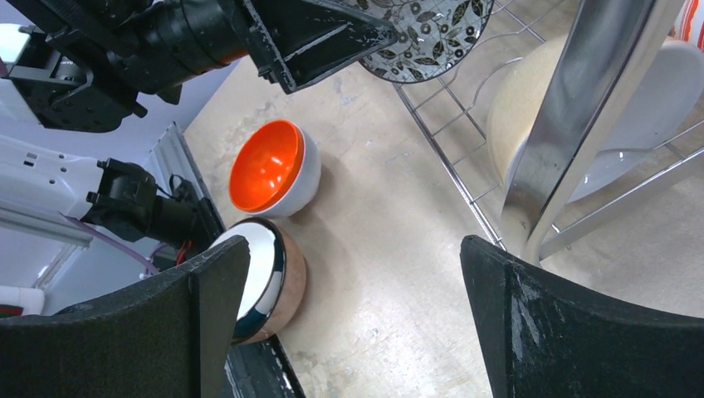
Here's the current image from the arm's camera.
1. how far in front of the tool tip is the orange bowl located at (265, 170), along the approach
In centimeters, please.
22.2 centimeters
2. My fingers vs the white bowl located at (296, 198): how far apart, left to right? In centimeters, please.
Left 6.5 centimeters
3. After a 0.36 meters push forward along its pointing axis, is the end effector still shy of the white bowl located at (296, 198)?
Nope
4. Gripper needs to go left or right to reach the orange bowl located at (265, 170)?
Left
